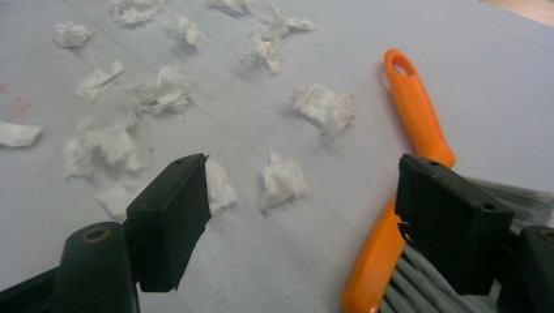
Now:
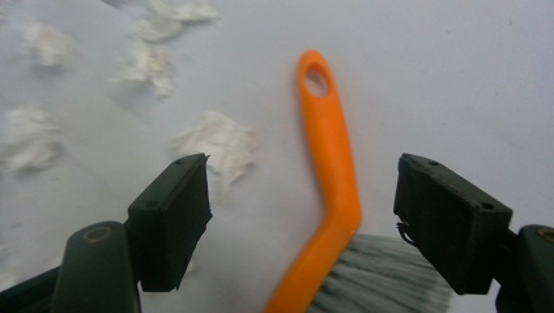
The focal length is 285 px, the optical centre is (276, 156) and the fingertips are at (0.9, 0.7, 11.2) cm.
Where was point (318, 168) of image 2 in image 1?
[406, 125]
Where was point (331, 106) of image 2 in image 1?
[413, 83]
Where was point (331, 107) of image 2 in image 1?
[413, 83]
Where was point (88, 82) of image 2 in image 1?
[214, 60]
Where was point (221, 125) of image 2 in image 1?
[323, 93]
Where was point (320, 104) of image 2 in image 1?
[404, 81]
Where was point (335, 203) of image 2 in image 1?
[426, 150]
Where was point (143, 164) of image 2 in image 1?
[257, 116]
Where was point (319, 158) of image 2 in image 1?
[407, 117]
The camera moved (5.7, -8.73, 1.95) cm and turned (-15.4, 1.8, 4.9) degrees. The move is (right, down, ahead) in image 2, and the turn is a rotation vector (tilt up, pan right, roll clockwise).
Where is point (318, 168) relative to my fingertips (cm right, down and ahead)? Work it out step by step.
Match in image 1: (406, 125)
Lens distortion: small
Corrected for the turn = (406, 125) rotated by (15.4, -1.8, -4.9) degrees = (398, 33)
Parallax in y = 33 − 168 = -135 px
Pixels from centre = 33 − 156 = -123 px
Depth = (focal length × move down − pixels from centre × move ahead) / parallax = (285 × (-8.73) − (-123) × 1.95) / (-135) = (-2488.05 − (-239.85)) / (-135) = -2248.2 / (-135) = 16.7 cm
Right of the camera = (x − centre x) × depth / focal length = (318 − 276) × 16.7 / 285 = 2.5 cm
Down from the camera = (y − centre y) × depth / focal length = (168 − 156) × 16.7 / 285 = 0.7 cm
From the fingertips = (right, down, depth) − fingertips = (2.5, 0.7, 16.7) − (0.9, 0.7, 11.2) = (1.6, 0.0, 5.5) cm
Between the fingers? no
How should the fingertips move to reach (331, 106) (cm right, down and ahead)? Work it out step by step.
Match in image 1: (413, 83)
Lens distortion: small
Corrected for the turn = (413, 83) rotated by (15.4, -1.8, -4.9) degrees = (407, -18)
Parallax in y = -18 − 106 = -124 px
Pixels from centre = -18 − 156 = -174 px
Depth = (focal length × move down − pixels from centre × move ahead) / parallax = (285 × (-8.73) − (-174) × 1.95) / (-124) = (-2488.05 − (-339.3)) / (-124) = -2148.75 / (-124) = 17.3 cm
Right of the camera = (x − centre x) × depth / focal length = (331 − 276) × 17.3 / 285 = 3.3 cm
Down from the camera = (y − centre y) × depth / focal length = (106 − 156) × 17.3 / 285 = -3.0 cm
From the fingertips = (right, down, depth) − fingertips = (3.3, -3.0, 17.3) − (0.9, 0.7, 11.2) = (2.4, -3.7, 6.1) cm
Between the fingers? no
